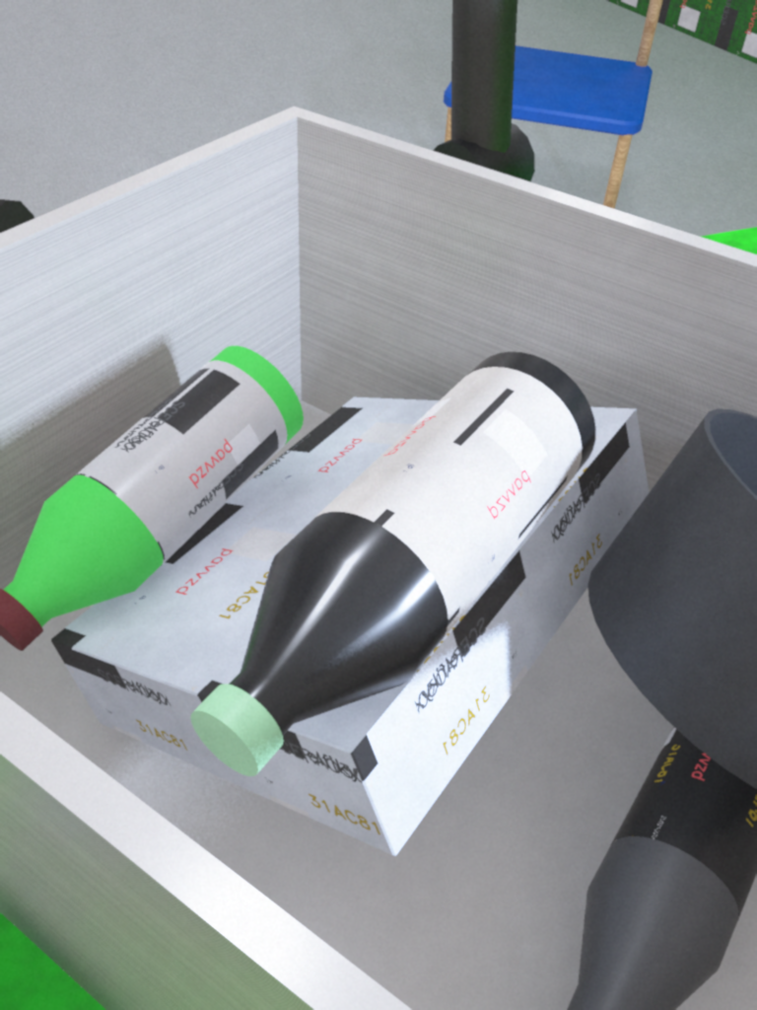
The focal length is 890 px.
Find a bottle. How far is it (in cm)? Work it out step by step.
Pixel: (401, 553)
Endpoints: (330, 504), (452, 625)
Span in the image = √((452 − 330)² + (625 − 504)²) = 172 px
Physical span ≈ 6.5 cm
Distance = focal length × physical span / span in the image = 890 × 6.5 / 172 = 33.6 cm
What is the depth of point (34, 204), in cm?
248.7
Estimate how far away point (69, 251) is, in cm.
45.0
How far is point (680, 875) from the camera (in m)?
0.376
